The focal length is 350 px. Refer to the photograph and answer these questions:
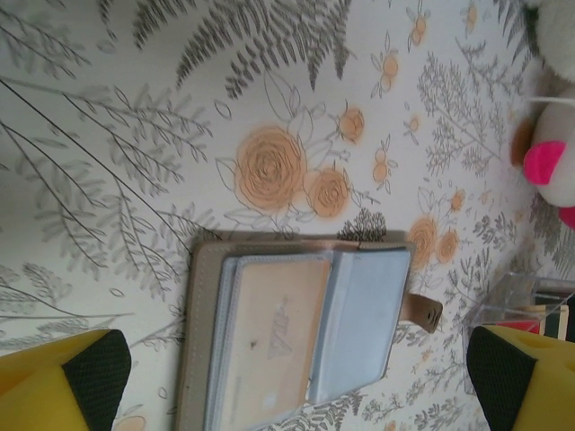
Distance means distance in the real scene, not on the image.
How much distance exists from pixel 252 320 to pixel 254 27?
0.129 meters

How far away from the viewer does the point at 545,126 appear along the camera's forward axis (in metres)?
0.314

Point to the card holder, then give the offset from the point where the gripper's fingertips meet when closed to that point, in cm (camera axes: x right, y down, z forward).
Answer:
(205, 341), offset (-3.9, 2.1, 6.0)

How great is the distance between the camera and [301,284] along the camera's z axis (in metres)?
0.178

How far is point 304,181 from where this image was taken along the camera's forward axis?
0.591ft

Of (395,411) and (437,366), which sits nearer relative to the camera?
(395,411)

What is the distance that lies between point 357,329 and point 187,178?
0.140 meters

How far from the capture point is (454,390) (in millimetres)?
357

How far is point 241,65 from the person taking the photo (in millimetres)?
147

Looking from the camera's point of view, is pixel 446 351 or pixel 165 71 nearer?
pixel 165 71

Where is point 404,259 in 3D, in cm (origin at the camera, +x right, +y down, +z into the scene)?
(7.5, 2.8, 22.8)

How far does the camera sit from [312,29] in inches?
6.46

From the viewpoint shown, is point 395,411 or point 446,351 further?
point 446,351

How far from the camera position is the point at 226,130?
14.9cm

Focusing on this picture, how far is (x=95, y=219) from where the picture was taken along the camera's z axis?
0.410 feet

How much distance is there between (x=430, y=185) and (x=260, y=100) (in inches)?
6.03

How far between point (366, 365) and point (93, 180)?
0.642ft

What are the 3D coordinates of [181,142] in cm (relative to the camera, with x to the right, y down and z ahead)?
(-4.3, -2.9, 13.8)
